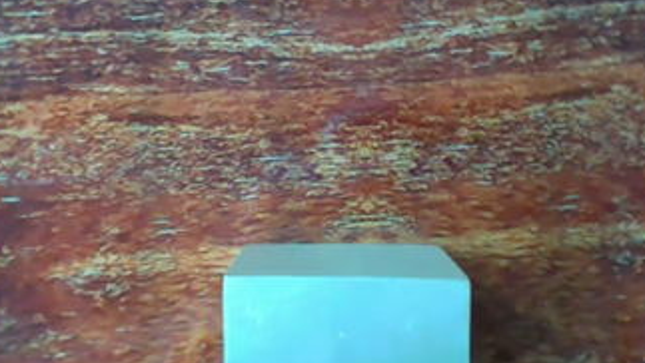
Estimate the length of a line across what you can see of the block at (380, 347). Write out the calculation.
Real size ~ 4.8 cm
Edge pixels: (224, 347), (468, 347)
Size in the image = 468 - 224 = 244 px
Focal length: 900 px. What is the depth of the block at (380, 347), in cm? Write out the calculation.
Depth = focal length * real size / size in the image = 900 * 4.8 / 244 = 17.7 cm
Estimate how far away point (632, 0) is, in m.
0.27
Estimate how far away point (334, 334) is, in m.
0.18
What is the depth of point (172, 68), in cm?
26.7
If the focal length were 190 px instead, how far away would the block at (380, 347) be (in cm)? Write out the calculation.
Depth = focal length * real size / size in the image = 190 * 4.8 / 244 = 3.7 cm
